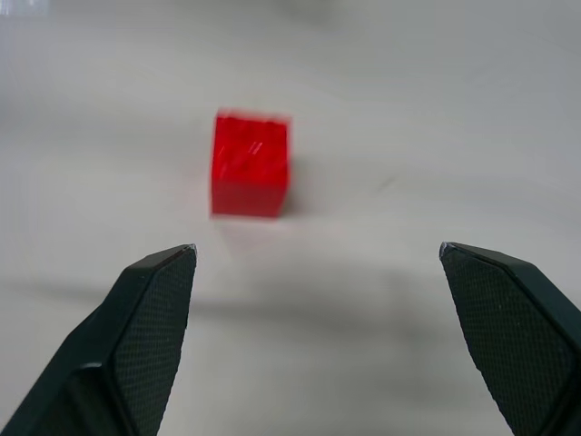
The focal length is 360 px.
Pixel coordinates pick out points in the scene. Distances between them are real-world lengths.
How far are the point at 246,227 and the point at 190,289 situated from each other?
0.232 ft

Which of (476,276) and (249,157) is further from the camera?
(249,157)

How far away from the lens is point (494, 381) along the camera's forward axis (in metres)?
0.076

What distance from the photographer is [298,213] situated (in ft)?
0.559

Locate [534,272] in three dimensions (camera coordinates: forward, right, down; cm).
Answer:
(7.2, 5.0, 1.2)

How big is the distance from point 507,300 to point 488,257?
0.012 m

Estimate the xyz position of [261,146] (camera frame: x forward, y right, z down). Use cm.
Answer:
(14.4, -0.9, -2.7)

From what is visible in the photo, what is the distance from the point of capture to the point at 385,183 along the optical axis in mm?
183

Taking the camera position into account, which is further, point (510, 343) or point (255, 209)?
point (255, 209)

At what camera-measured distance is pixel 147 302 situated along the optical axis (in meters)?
0.067

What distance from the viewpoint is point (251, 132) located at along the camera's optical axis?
0.145m

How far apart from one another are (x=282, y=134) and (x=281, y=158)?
0.035ft

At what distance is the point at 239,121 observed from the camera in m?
0.146

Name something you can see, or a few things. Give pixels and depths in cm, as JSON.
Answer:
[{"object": "red cube", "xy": [251, 164], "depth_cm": 14.1}]

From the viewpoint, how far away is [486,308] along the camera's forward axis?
0.259ft

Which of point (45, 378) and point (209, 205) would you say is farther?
point (209, 205)

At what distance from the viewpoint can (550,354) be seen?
0.061 metres

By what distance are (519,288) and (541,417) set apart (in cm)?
2.2
